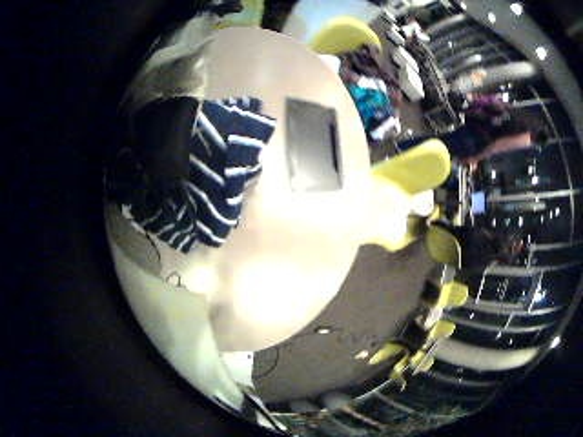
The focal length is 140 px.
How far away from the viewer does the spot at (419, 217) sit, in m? 1.648
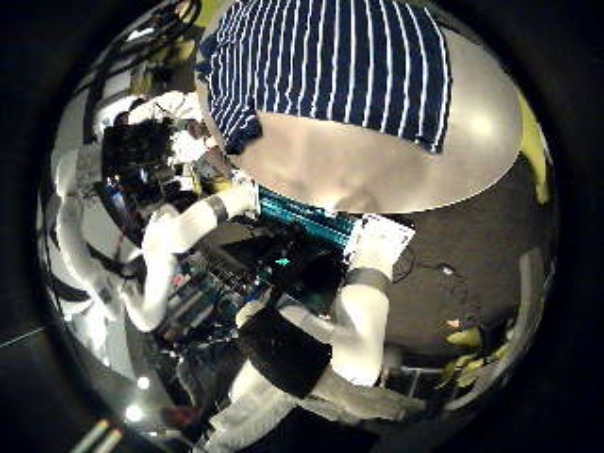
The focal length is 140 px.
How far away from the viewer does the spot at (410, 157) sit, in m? 0.171
